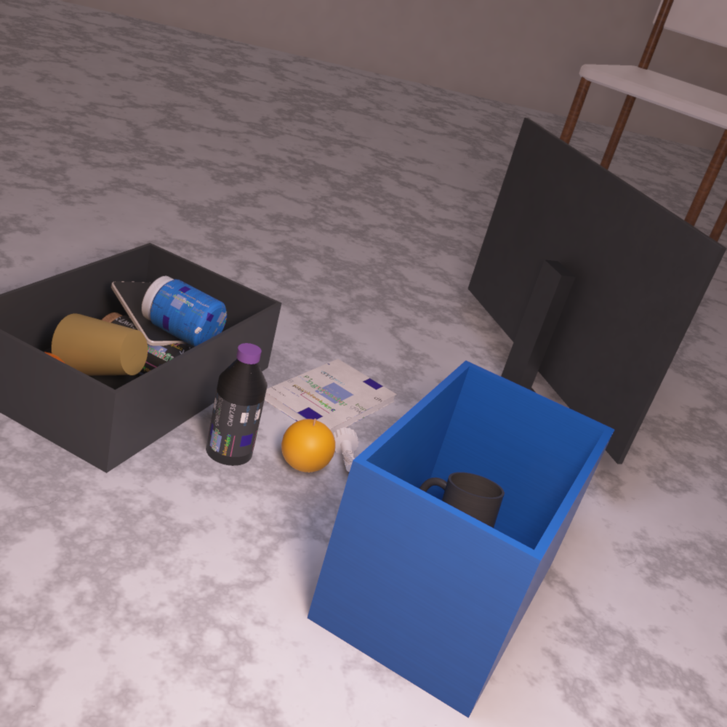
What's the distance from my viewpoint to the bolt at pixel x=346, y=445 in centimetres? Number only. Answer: 118
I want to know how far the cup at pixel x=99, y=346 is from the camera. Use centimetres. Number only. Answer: 114
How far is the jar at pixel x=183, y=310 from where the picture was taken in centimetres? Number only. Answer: 117
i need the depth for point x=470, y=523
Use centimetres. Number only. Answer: 77
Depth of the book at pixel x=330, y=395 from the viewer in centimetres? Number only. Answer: 131
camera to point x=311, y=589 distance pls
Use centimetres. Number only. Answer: 96
